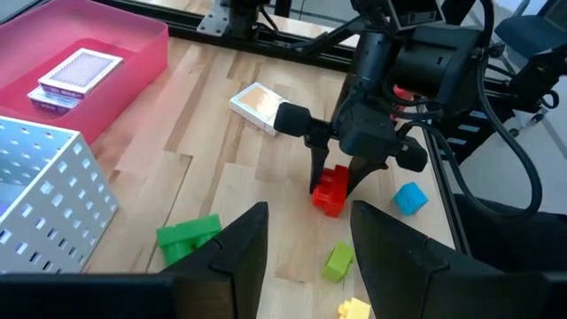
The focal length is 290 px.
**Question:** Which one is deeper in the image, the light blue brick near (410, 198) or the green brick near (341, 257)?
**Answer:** light blue brick

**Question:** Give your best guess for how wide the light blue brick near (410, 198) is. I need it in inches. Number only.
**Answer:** 1.4

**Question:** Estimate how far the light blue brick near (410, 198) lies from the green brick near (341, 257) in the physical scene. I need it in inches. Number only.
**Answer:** 5.4

